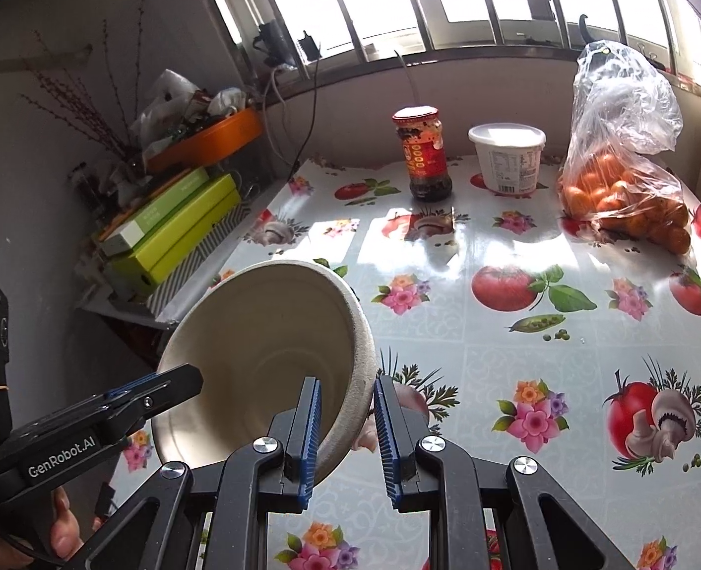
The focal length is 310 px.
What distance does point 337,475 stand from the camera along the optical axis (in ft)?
0.632

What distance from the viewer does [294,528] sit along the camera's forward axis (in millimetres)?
167

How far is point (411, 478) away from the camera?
0.221ft

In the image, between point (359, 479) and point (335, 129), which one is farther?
point (335, 129)

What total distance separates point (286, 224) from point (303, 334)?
0.366 metres

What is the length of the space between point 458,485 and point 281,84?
2.543ft

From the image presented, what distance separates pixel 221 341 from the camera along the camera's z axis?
0.581ft

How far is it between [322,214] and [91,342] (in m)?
1.001

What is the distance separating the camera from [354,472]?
0.191 meters

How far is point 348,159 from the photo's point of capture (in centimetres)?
66.3

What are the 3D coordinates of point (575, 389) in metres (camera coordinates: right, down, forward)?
(0.175, 0.076, 0.178)

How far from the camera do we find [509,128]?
0.379 meters

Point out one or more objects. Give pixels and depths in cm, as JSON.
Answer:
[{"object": "bowls", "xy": [265, 336], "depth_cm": 18.2}]

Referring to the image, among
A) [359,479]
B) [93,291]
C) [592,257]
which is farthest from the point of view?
[93,291]

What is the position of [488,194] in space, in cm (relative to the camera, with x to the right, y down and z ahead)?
(20.7, -13.8, 41.4)

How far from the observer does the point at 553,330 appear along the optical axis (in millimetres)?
223

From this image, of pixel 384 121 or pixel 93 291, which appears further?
pixel 93 291

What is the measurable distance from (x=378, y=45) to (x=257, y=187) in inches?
17.50
